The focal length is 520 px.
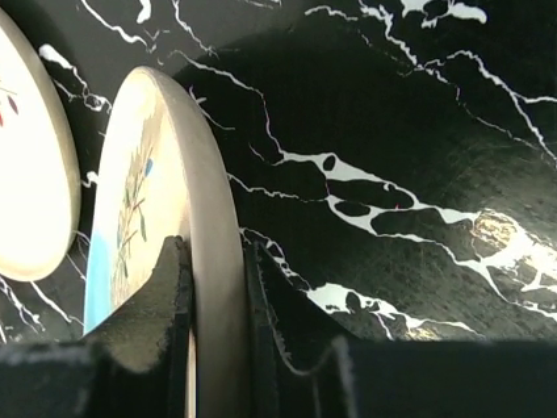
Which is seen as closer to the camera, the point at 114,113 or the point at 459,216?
the point at 459,216

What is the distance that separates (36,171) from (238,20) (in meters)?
0.181

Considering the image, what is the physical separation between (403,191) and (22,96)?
21.9cm

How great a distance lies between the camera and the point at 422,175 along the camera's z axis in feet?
0.601

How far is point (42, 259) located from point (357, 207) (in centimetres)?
23.7

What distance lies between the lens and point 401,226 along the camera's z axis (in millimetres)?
195

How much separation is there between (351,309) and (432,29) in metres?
0.118

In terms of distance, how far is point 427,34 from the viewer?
16.3 centimetres

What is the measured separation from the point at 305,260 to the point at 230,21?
0.105 meters

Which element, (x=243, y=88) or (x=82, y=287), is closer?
(x=243, y=88)

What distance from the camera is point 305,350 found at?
0.243ft

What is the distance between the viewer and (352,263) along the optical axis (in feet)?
0.703

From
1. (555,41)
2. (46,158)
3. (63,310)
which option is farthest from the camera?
(63,310)

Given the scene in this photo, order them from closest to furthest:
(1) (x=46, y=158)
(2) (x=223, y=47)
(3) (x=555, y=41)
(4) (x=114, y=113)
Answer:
(3) (x=555, y=41) < (2) (x=223, y=47) < (4) (x=114, y=113) < (1) (x=46, y=158)

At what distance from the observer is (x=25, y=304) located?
1.329 feet

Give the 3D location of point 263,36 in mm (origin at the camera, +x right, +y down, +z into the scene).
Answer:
(-6, -66, 192)

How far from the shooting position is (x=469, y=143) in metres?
0.170

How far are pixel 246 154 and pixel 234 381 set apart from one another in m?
0.131

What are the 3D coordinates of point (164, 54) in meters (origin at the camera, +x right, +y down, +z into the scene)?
(-0.050, -0.068, 0.221)

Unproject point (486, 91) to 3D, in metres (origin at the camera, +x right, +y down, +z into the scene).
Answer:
(0.063, -0.036, 0.161)

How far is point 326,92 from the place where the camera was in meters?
0.189

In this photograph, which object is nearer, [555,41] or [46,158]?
[555,41]

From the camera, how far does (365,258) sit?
0.210 metres
